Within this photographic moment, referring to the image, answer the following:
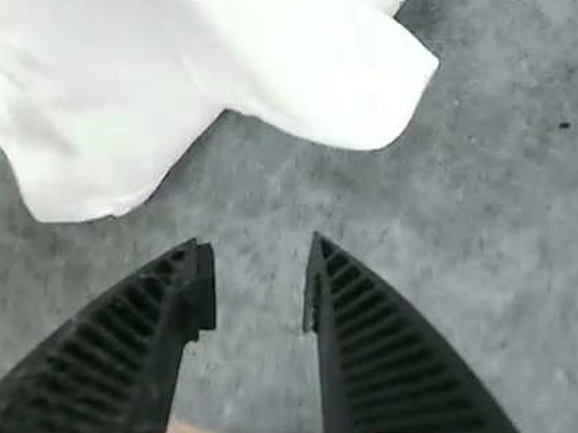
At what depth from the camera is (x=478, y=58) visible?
0.189 metres

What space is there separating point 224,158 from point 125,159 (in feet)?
0.099

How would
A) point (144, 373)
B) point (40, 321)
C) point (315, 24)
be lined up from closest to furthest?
1. point (144, 373)
2. point (315, 24)
3. point (40, 321)

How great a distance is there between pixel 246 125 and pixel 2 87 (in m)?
0.074

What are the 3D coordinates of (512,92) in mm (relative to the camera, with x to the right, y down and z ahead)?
(67, -37, 193)

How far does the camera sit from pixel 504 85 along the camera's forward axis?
192 millimetres

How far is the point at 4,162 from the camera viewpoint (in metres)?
0.197

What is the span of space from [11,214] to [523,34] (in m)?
0.167

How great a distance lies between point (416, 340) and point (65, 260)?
0.466 ft

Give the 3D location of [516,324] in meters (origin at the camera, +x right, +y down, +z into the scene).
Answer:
(0.075, 0.035, 0.220)

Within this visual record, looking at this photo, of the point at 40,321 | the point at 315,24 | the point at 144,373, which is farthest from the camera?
the point at 40,321

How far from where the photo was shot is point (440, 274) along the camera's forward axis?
0.702 ft

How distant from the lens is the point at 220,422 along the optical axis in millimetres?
232

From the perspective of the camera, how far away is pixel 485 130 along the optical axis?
0.197 m

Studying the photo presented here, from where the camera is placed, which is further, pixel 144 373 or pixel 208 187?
pixel 208 187

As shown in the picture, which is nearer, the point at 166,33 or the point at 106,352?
the point at 106,352

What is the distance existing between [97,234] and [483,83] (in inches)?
5.10

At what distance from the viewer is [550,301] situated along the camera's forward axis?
0.217 m

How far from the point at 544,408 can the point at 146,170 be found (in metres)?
0.159

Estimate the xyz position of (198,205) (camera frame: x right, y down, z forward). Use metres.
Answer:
(-0.029, -0.003, 0.204)

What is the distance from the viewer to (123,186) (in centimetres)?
19.6

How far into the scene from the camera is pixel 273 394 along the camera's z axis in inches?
8.99

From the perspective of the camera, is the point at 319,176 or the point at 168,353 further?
the point at 319,176
